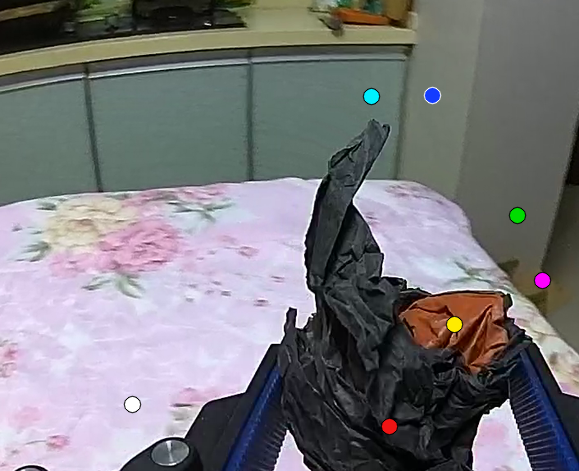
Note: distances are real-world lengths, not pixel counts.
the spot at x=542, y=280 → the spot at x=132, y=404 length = 1104 mm
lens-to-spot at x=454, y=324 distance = 101 mm
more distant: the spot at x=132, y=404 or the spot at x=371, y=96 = the spot at x=371, y=96
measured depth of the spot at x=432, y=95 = 1057 mm
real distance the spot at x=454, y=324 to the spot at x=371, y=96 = 1121 mm
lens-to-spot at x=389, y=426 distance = 85 mm
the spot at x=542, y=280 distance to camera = 1131 mm
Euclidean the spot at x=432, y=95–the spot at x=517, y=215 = 346 mm
